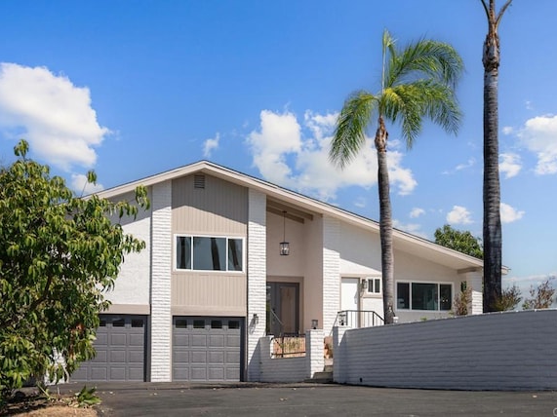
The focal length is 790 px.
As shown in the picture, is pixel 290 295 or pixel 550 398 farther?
pixel 290 295

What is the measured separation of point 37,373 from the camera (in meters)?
13.3

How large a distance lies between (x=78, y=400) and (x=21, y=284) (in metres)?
2.29

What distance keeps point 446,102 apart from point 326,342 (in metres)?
8.45

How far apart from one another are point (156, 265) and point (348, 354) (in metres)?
7.14

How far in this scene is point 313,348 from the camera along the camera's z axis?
888 inches

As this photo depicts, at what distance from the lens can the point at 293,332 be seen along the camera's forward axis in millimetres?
27437

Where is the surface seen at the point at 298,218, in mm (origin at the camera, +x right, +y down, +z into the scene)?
(728, 364, 28093)

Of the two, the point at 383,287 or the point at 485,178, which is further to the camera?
the point at 383,287

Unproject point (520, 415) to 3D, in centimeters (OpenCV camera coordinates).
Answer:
(321, 275, 1050)

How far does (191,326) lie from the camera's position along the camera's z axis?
25642 mm

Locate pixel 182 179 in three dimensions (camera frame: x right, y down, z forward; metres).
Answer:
(-3.13, -0.94, 25.88)

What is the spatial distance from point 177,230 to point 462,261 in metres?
9.72

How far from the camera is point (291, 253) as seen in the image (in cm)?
2787

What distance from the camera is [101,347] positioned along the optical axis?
978 inches

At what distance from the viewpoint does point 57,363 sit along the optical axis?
44.7ft

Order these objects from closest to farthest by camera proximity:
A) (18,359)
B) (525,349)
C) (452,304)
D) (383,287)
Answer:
(18,359) → (525,349) → (383,287) → (452,304)

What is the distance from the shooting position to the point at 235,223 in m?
26.1

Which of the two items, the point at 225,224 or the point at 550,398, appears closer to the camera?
the point at 550,398

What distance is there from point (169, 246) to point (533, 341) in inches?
527

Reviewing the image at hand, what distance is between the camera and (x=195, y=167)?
25.3 meters

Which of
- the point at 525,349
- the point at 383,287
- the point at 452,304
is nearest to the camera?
the point at 525,349

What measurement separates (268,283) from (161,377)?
500cm
